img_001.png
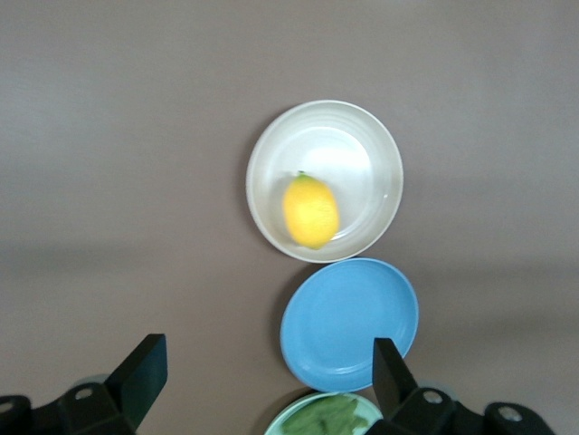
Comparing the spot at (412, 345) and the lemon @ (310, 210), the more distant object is the spot at (412, 345).
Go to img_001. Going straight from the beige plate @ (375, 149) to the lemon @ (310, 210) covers 12.7 cm.
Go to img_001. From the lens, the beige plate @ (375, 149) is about 44.3 cm away.
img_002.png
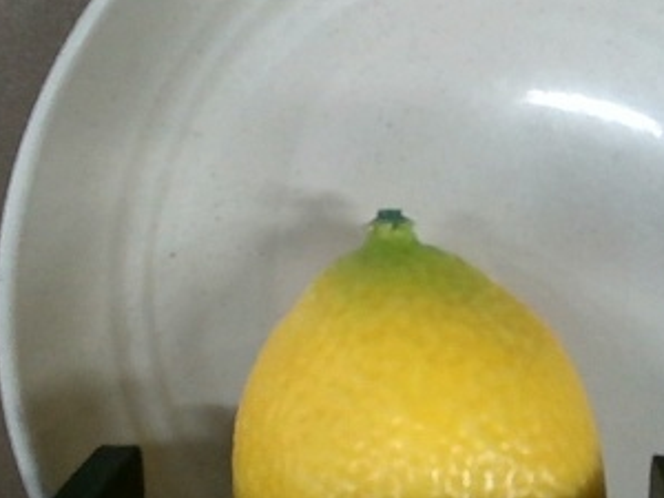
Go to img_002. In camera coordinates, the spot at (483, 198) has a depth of 16.8 cm.
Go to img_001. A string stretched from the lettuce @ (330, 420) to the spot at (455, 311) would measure 24.7 cm.
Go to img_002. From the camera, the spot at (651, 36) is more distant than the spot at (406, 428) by 3.8 cm.
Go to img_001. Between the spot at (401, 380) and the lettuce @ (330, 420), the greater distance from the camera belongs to the lettuce @ (330, 420).
